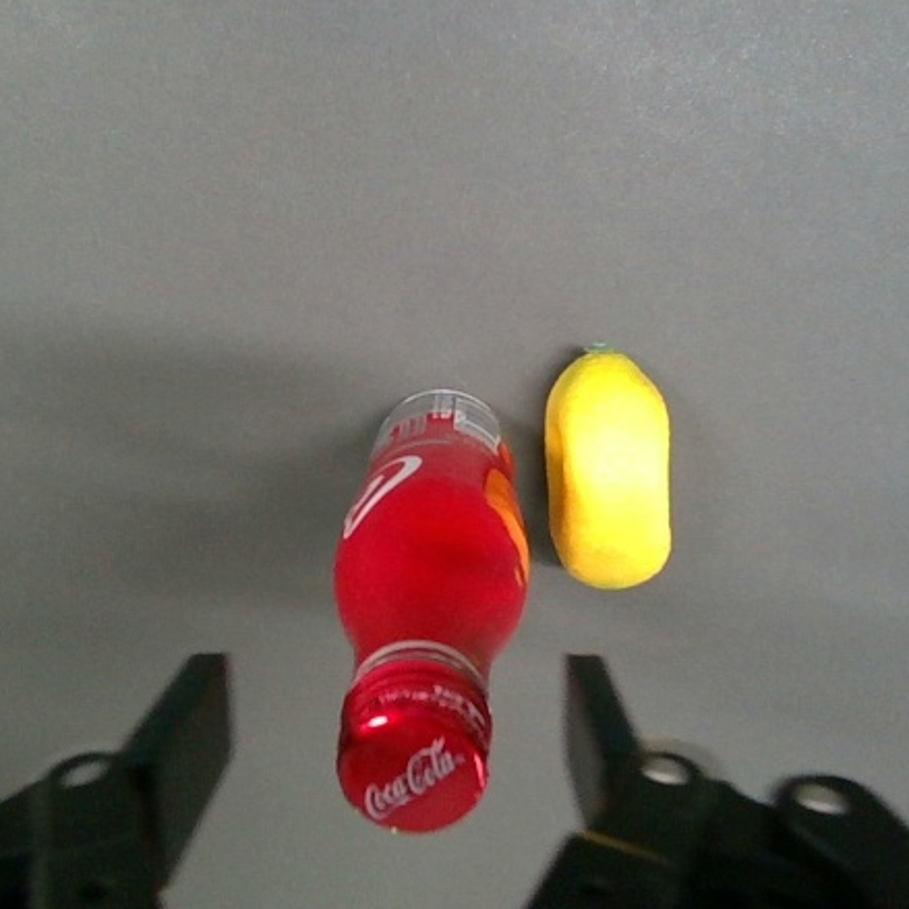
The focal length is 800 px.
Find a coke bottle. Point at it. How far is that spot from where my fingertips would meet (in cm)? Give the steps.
Where the fingertips would meet: pixel (386, 687), depth ≈ 15.5 cm
Coke bottle: pixel (433, 547), depth ≈ 18.5 cm
Ahead = object depth − fingertip depth = 18.5 − 15.5 = 3.0 cm
Right of the fingertips ≈ 0.9 cm
Down from the fingertips ≈ -2.2 cm
Total distance = √(ahead² + right² + down²) = √(3.0² + 0.9² + (-2.2)²) = 3.8 cm
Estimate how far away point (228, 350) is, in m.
0.299
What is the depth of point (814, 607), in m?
0.321
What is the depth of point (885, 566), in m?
0.316
